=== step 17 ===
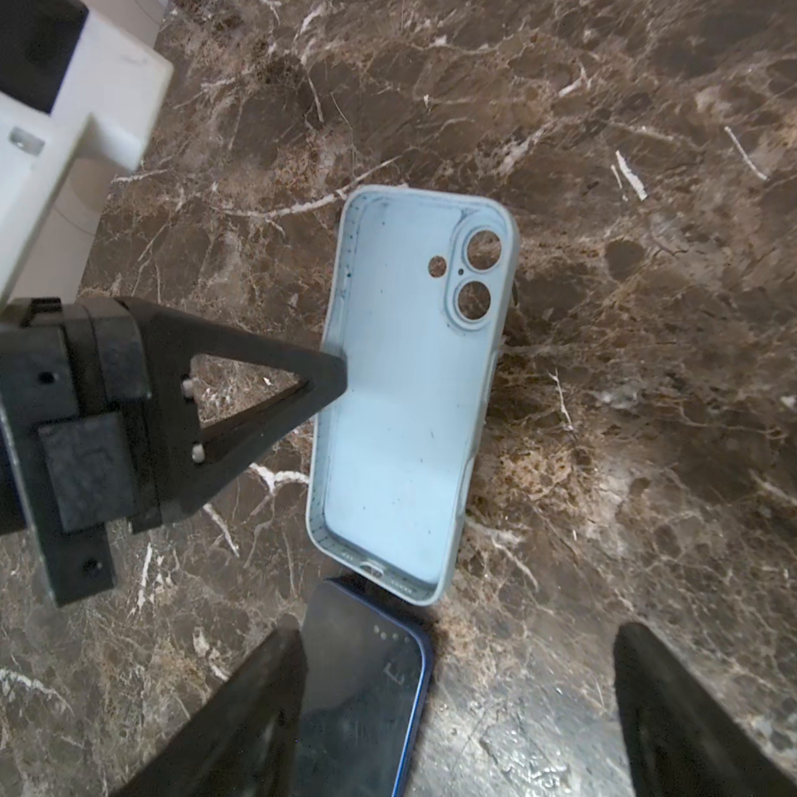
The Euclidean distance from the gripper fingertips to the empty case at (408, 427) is 99 mm.
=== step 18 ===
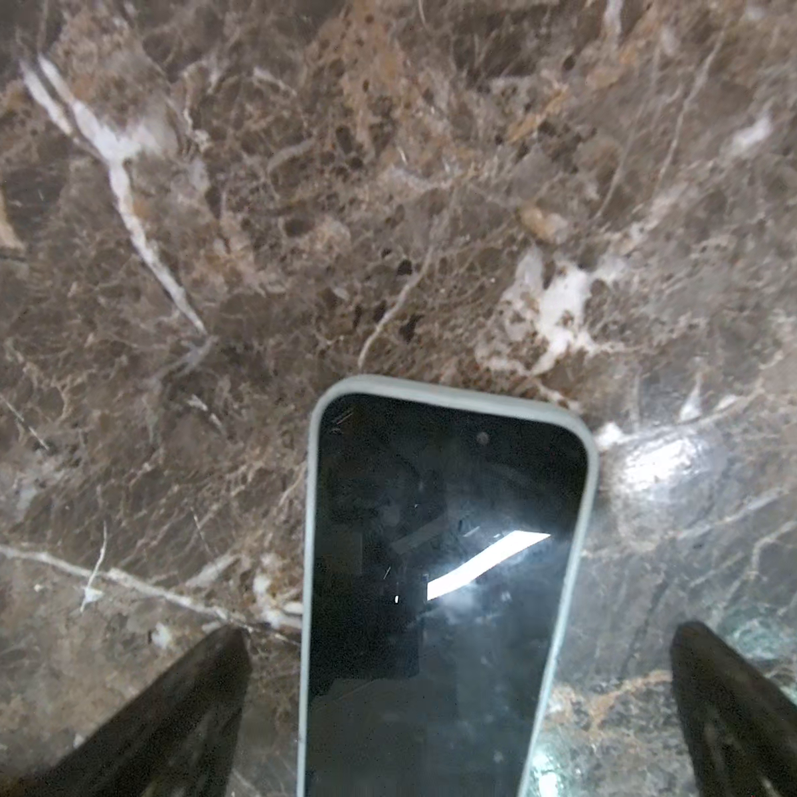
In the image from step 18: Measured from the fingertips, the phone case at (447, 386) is 56 mm away.
